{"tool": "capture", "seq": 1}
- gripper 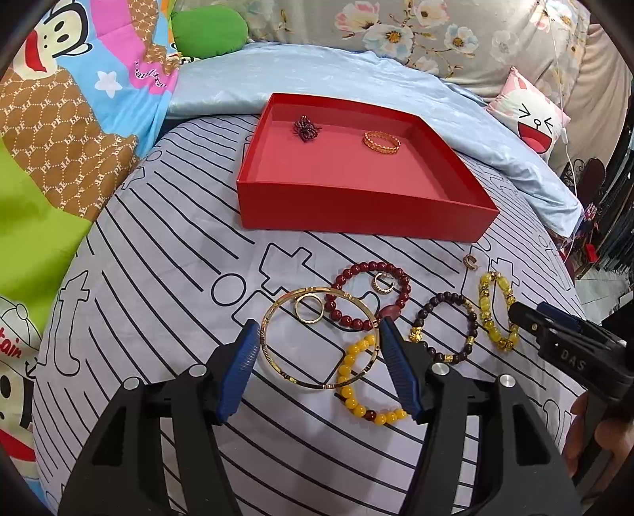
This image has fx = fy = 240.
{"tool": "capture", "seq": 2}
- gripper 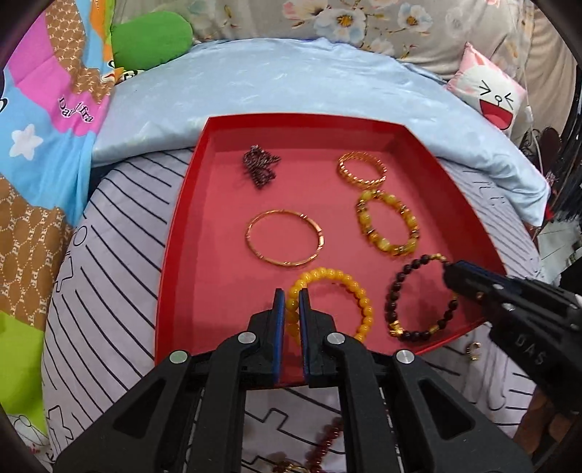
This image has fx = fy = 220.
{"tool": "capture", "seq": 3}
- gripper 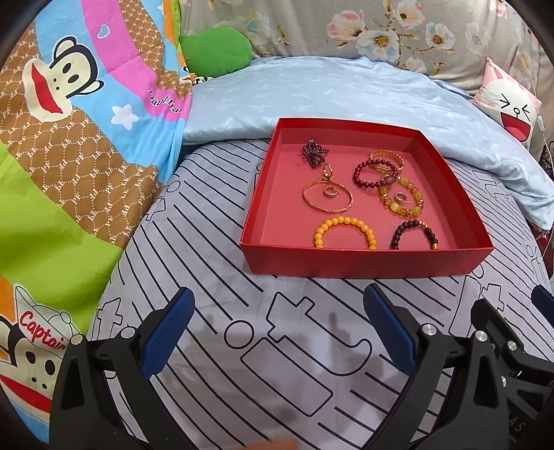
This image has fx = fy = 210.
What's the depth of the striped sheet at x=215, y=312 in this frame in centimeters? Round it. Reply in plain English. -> The striped sheet at x=215, y=312 sits 17 centimetres from the camera.
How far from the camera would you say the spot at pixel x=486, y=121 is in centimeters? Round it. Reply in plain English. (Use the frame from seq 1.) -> The spot at pixel x=486, y=121 is at a depth of 59 centimetres.
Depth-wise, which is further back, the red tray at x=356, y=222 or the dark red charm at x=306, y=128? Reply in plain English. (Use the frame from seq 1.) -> Comparing the dark red charm at x=306, y=128 and the red tray at x=356, y=222, the more distant object is the dark red charm.
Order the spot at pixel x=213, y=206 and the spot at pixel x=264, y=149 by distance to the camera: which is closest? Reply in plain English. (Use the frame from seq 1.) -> For the spot at pixel x=213, y=206 versus the spot at pixel x=264, y=149, closer to the camera is the spot at pixel x=213, y=206.
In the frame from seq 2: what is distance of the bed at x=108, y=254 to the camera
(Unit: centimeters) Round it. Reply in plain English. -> The depth of the bed at x=108, y=254 is 15 centimetres.
